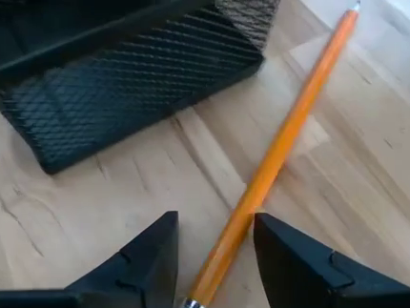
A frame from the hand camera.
1. What lateral and vertical jog brings the TCP onto the line toward the orange pencil at (281, 154)? Reply in plain English.
The alignment correction needed for the orange pencil at (281, 154) in the end effector's frame is 1.0 inches to the right and 0.8 inches up.
2. Give the distance from the end effector fingertips to the shaft at (238, 234). Reply in plain English.
Straight-line range from the fingertips to the shaft at (238, 234): 0.3 inches.
3. 2 inches forward along the gripper axis — would that still leave it short of the orange pencil at (281, 154)?
No.
